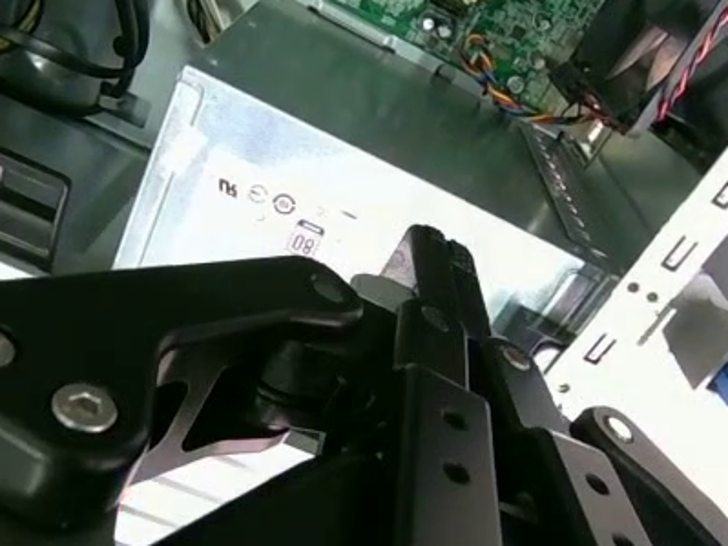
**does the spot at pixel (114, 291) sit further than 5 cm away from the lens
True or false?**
True

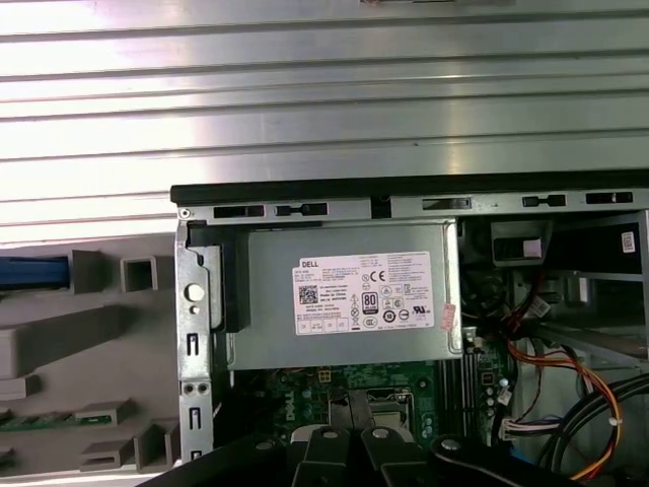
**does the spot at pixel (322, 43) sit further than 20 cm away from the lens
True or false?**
True

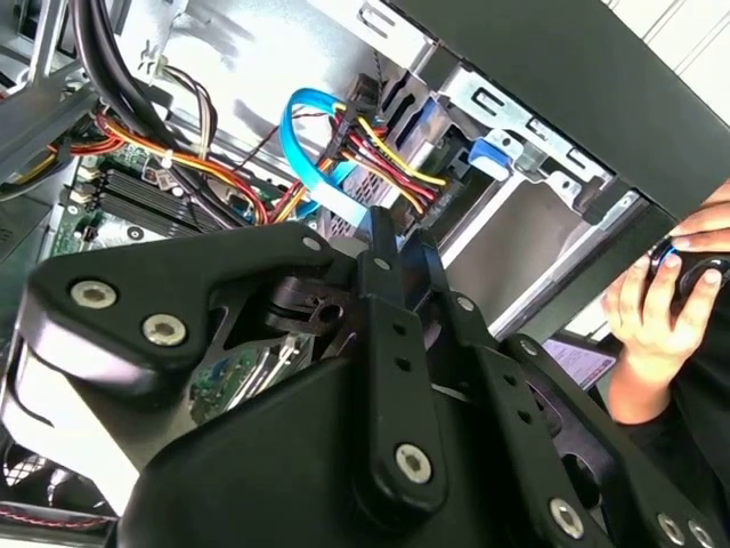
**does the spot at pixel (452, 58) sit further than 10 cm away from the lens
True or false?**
True

